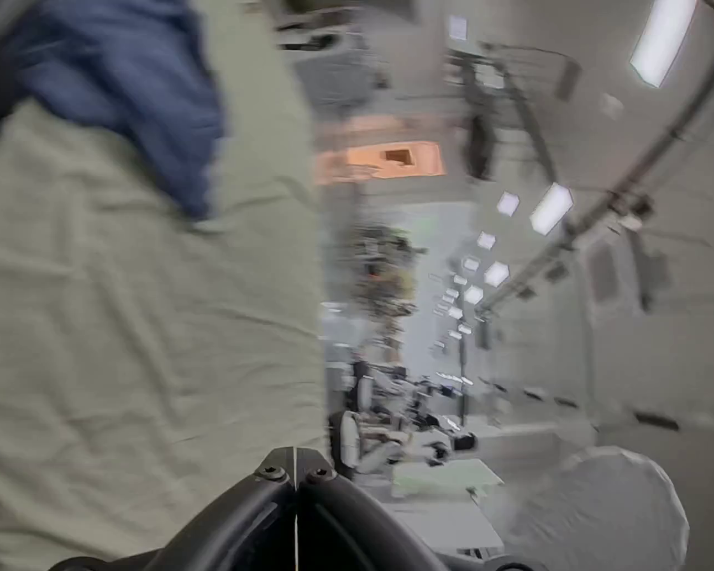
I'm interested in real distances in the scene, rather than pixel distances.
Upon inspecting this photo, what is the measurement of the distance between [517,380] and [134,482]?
7.156 m

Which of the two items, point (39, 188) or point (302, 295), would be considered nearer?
point (39, 188)

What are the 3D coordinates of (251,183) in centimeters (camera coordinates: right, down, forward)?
(-19.2, -19.7, 55.2)

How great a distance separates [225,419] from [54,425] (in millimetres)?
303

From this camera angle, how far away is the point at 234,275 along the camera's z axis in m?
0.486

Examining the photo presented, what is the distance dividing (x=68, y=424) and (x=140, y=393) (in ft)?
0.328

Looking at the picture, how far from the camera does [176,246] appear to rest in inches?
13.58

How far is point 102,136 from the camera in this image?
0.227 meters

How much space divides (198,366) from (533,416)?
724.2cm

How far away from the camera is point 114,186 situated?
248 mm

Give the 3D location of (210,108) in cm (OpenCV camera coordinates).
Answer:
(-20.1, -26.8, 38.3)

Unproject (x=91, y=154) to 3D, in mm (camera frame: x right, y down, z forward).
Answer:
(-251, -141, 216)

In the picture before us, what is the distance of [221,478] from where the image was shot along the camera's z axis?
40.5 cm

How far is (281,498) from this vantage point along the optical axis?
0.076 m

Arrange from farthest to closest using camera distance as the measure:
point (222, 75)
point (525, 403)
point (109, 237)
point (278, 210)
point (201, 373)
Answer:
point (525, 403)
point (278, 210)
point (222, 75)
point (201, 373)
point (109, 237)

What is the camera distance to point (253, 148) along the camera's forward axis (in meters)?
0.561

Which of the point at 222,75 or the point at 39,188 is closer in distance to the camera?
the point at 39,188

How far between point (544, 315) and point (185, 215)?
714.3 centimetres

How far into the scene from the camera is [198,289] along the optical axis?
0.393m

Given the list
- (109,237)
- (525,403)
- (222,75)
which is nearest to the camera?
(109,237)

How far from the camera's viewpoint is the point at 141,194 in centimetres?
28.6

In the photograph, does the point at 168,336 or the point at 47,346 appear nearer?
the point at 47,346

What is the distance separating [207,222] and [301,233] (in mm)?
432
